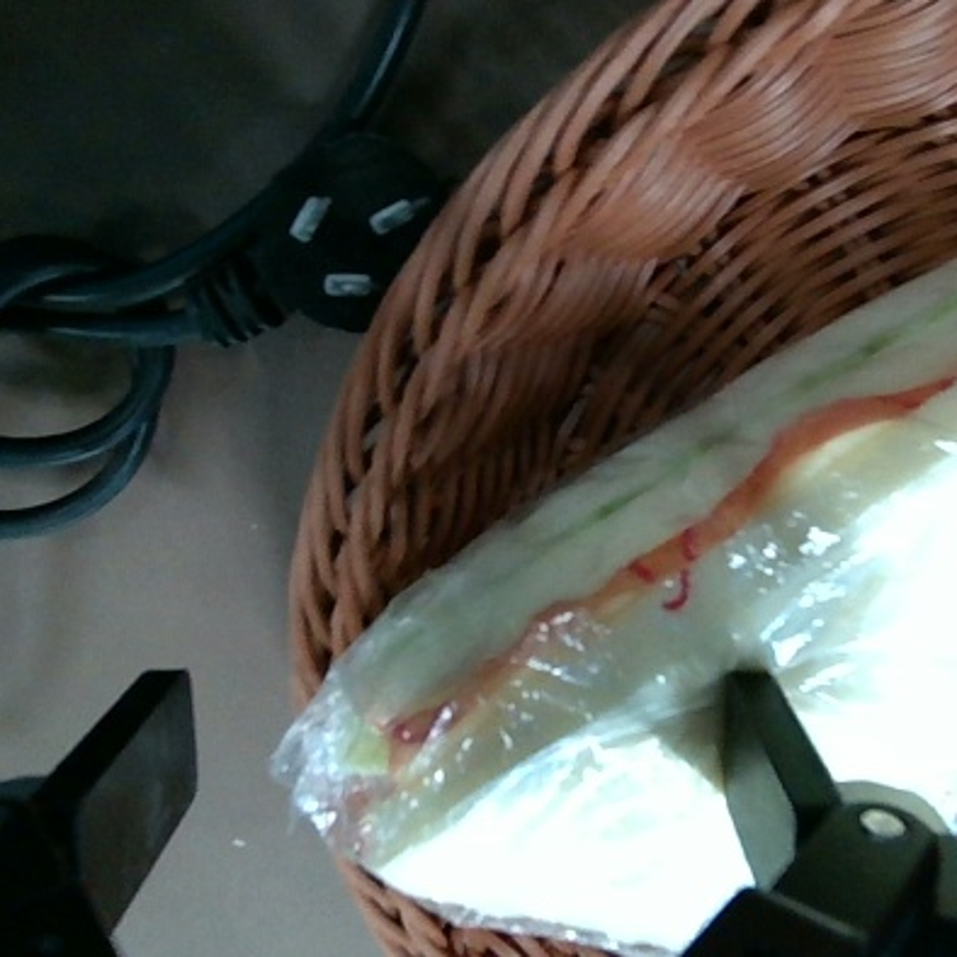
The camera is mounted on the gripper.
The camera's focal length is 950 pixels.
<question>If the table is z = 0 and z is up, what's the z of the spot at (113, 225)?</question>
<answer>Around 0.0 centimetres</answer>
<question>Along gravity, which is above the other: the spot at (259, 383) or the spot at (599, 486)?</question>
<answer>The spot at (599, 486)</answer>
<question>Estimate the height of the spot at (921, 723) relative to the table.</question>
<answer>Around 6.9 centimetres</answer>
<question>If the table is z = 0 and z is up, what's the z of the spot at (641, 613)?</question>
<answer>Around 8.2 centimetres</answer>
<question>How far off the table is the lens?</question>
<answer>Around 19.4 centimetres</answer>
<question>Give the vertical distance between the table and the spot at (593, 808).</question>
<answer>Around 8.9 centimetres</answer>
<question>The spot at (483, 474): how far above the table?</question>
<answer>Around 3.6 centimetres</answer>
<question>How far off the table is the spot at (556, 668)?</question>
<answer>Around 8.6 centimetres</answer>
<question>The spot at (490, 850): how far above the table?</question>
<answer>Around 9.4 centimetres</answer>
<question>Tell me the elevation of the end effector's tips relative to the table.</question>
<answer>Around 5.9 centimetres</answer>
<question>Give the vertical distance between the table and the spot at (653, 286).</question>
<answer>Around 1.8 centimetres</answer>
